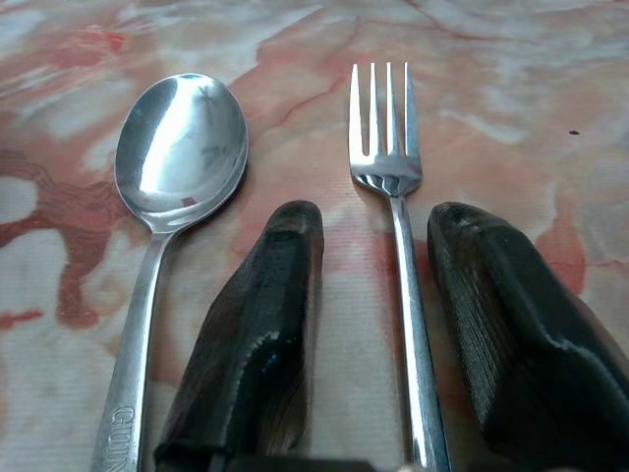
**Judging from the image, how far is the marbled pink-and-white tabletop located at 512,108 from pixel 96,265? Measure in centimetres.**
approx. 15.6 centimetres

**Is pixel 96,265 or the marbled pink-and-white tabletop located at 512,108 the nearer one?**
pixel 96,265

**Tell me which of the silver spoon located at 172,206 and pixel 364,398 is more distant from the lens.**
the silver spoon located at 172,206

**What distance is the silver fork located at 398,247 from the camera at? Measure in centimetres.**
approx. 11.0 centimetres

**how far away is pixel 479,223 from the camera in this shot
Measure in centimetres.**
approx. 8.6 centimetres

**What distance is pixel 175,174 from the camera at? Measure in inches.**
approx. 4.6 inches

